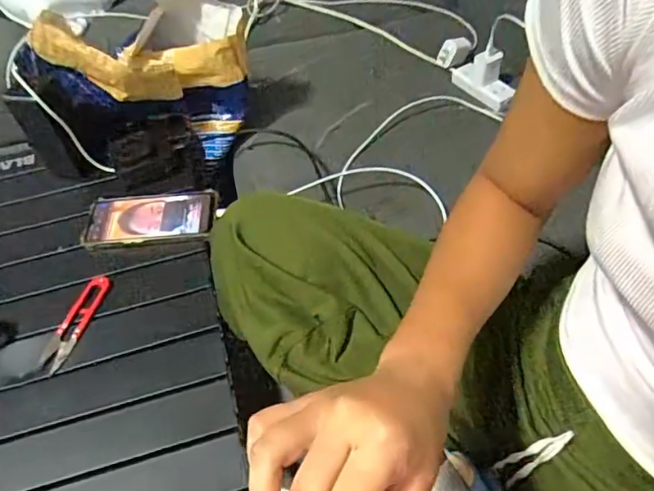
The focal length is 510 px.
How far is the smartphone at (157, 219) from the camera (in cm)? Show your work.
Edges: (87, 224), (214, 215)
Physical span across the line of sight ≈ 16.4 cm
Apparent span = √((214 − 87)² + (224 − 215)²) = 127 px
Depth = focal length × physical span / apparent span = 510 × 16.4 / 127 = 65.9 cm
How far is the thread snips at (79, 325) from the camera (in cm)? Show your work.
Edges: (106, 275), (43, 374)
Physical span across the line of sight ≈ 13.2 cm
Apparent span = √((106 − 43)² + (374 − 275)²) = 117 px
Depth = focal length × physical span / apparent span = 510 × 13.2 / 117 = 57.5 cm
